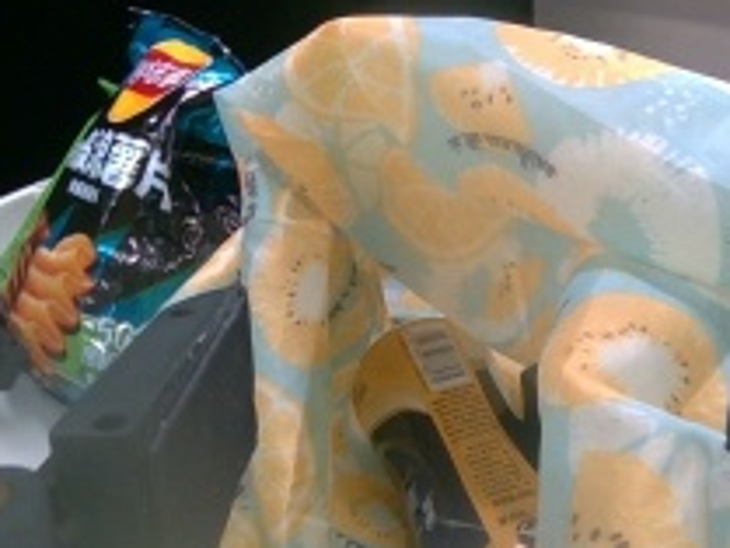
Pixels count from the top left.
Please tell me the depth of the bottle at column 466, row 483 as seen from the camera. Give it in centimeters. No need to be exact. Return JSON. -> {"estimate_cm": 24}
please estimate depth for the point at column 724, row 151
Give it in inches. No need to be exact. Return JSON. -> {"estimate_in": 6}
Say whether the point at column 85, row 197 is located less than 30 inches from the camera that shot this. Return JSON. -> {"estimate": true}
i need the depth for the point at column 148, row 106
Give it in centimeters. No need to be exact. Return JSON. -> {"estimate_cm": 34}
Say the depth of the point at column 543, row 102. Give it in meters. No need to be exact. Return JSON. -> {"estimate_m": 0.17}
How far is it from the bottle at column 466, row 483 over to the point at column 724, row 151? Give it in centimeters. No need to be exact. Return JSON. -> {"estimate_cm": 14}
